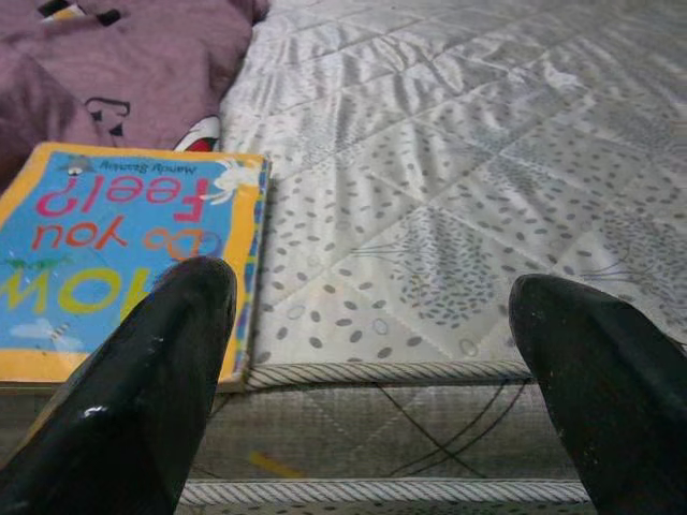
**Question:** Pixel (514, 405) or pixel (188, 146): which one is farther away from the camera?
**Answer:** pixel (188, 146)

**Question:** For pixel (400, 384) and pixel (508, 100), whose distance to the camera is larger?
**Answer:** pixel (508, 100)

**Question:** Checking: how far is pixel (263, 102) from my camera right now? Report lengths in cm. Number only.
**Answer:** 44.9

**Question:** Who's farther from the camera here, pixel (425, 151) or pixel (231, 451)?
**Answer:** pixel (425, 151)

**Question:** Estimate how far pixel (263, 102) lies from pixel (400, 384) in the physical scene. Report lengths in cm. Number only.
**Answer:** 33.9

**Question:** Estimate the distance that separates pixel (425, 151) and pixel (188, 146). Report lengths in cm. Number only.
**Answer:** 19.6

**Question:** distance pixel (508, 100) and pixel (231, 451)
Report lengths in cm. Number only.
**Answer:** 41.7

